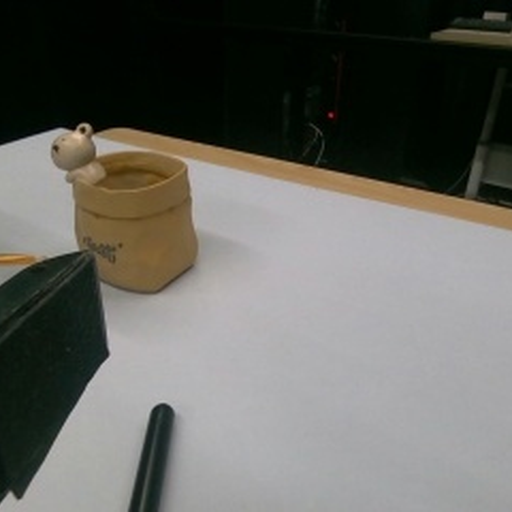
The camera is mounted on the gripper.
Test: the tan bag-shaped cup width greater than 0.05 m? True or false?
True
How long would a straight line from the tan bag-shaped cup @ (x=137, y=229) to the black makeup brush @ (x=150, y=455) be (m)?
approx 0.142 m
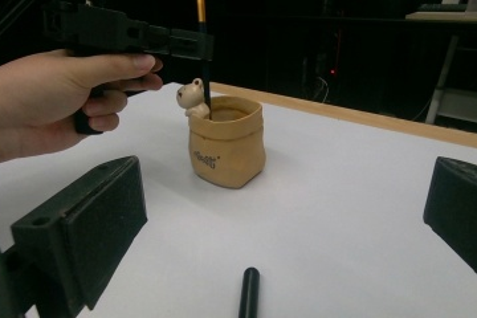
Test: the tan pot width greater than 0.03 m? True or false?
True
